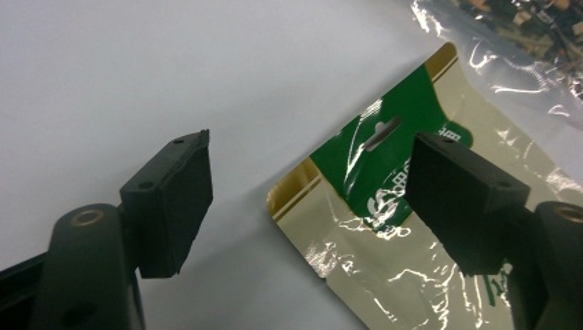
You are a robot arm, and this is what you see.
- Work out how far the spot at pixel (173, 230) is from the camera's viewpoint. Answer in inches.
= 3.0
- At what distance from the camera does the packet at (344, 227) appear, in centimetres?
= 12.5
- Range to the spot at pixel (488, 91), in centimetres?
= 16.4
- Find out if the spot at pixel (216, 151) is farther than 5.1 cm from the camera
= yes
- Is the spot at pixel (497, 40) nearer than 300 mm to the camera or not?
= yes
